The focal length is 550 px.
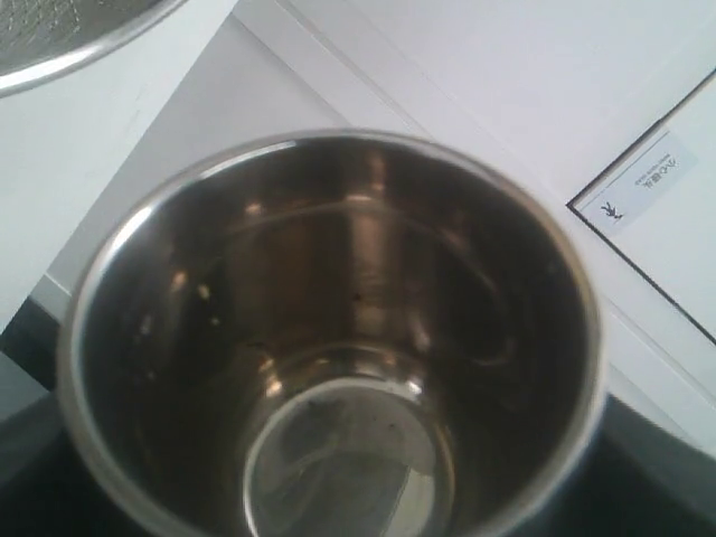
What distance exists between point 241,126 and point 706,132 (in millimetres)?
660

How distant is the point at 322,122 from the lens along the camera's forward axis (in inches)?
33.59

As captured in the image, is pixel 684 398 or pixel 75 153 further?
pixel 684 398

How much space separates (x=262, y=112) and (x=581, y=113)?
1.545 ft

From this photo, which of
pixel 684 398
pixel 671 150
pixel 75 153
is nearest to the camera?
pixel 75 153

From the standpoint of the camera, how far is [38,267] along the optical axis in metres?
0.449

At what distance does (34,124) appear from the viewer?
312 millimetres

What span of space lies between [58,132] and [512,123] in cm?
60.5

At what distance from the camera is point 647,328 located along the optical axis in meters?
0.836

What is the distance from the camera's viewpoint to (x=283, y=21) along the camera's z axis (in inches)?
32.35

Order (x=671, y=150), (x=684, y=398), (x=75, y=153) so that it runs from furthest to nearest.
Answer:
1. (x=684, y=398)
2. (x=671, y=150)
3. (x=75, y=153)

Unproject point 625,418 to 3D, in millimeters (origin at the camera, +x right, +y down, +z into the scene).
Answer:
(38, 24, 78)

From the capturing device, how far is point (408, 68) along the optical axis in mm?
794

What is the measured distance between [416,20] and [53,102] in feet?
1.877

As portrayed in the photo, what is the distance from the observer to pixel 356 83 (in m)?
0.821

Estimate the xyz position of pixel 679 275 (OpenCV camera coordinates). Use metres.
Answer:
(0.455, 0.041, 0.784)

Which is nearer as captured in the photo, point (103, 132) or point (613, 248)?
point (103, 132)

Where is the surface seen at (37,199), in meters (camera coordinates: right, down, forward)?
(-0.214, -0.031, 0.373)

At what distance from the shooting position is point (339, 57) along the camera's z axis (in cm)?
81.6

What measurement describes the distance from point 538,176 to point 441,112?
0.167 m

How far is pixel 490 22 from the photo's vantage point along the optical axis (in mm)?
746

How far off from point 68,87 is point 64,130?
0.114ft

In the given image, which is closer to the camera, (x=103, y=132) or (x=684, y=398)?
(x=103, y=132)
